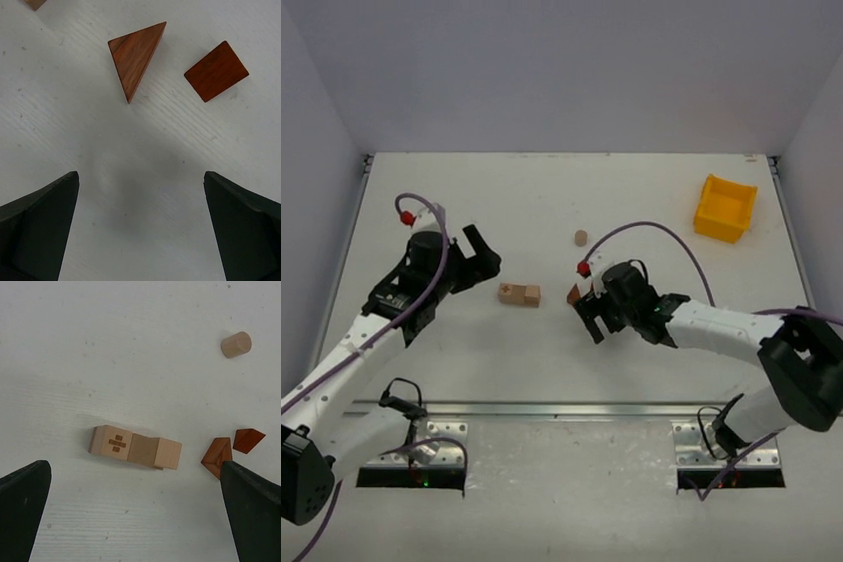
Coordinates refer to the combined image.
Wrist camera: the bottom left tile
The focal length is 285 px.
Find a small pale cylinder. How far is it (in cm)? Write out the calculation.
Position in the image: (236, 344)
Edge pixels: (221, 350), (250, 339)
Size in the image = √((250 - 221)² + (350 - 339)²) = 31 px
Real size ≈ 4.1 cm
Distance from the camera = focal length × real size / size in the image = 285 × 4.1 / 31 = 37.7 cm
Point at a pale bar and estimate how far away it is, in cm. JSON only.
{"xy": [132, 447], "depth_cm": 28.9}
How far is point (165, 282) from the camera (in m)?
0.37
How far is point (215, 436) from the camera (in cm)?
39.6
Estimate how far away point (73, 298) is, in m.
0.31
